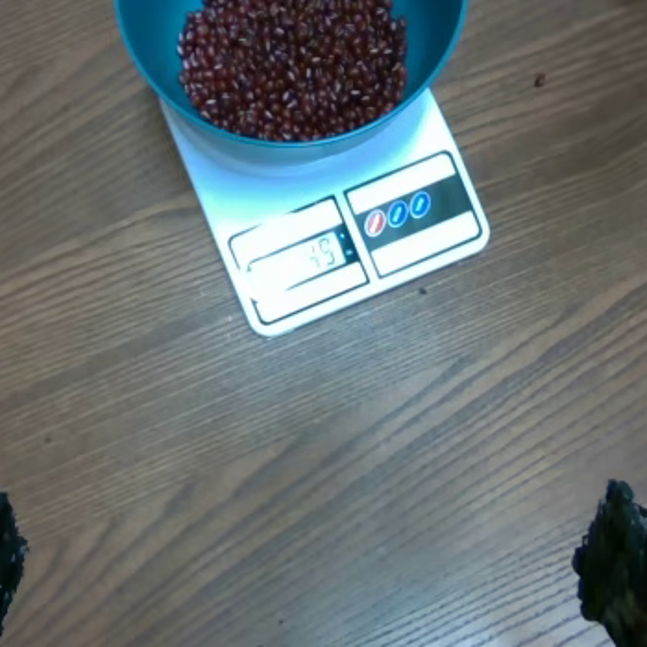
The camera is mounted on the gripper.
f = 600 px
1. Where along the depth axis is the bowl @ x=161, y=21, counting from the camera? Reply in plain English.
The distance between the lens and the bowl @ x=161, y=21 is 31.7 cm.
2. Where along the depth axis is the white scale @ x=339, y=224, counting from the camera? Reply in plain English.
The distance between the lens and the white scale @ x=339, y=224 is 35.3 cm.
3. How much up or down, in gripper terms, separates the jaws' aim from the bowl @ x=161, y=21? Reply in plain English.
The gripper-frame vertical offset from the gripper line to the bowl @ x=161, y=21 comes out to 7.3 cm up.
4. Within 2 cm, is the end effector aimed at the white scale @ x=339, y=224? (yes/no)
No
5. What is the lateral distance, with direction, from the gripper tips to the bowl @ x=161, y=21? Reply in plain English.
The arm's lateral step to align the jaws with the bowl @ x=161, y=21 is 8.1 cm left.
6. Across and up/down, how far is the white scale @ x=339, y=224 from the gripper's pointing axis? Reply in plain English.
The in-plane displacement from the gripper axis to the white scale @ x=339, y=224 amounts to 1.5 cm right and 3.5 cm down.
